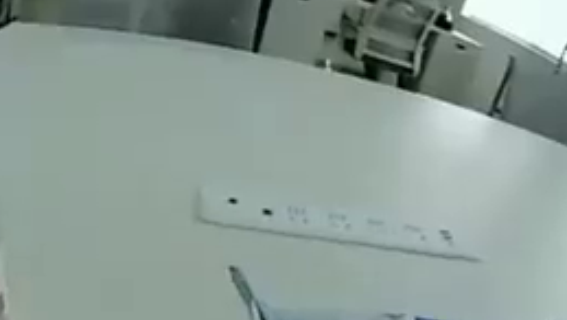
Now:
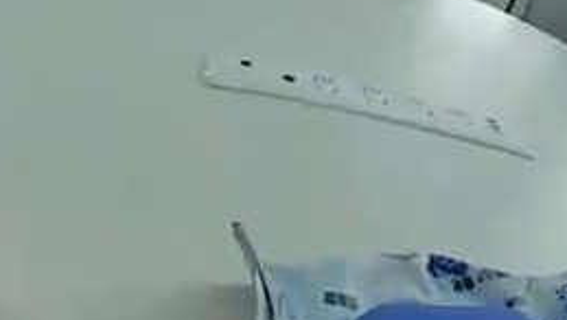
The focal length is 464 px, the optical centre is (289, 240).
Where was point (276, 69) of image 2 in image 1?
[261, 203]
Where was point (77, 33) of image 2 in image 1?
[100, 169]
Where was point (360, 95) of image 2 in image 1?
[331, 219]
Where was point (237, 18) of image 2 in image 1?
[231, 153]
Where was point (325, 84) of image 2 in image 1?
[302, 212]
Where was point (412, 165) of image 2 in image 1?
[372, 278]
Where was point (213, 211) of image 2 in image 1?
out of view
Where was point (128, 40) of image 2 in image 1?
[141, 176]
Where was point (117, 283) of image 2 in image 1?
out of view
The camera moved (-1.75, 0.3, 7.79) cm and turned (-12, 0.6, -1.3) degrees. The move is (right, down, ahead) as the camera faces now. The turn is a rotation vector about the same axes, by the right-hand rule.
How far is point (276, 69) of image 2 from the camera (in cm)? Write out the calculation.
Same point in image 1: (261, 203)
Lens distortion: too large to triangulate
Depth ≈ 32.9 cm
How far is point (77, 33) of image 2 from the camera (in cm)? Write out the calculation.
Same point in image 1: (100, 169)
Lens distortion: too large to triangulate
Depth ≈ 29.4 cm
